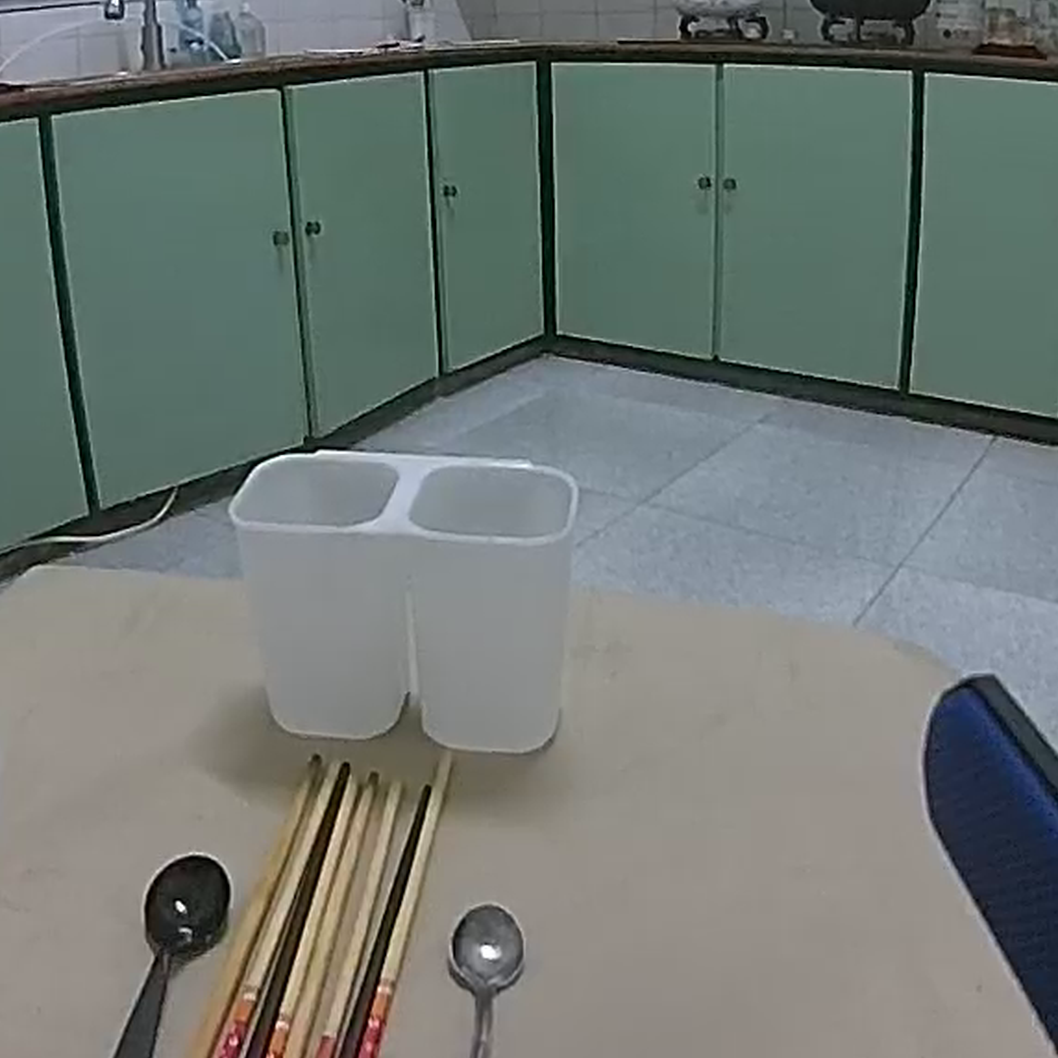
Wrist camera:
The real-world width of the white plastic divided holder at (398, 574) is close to 0.142 meters.
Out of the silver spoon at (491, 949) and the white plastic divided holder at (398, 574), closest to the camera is the silver spoon.
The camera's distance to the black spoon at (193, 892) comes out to 0.410 meters.
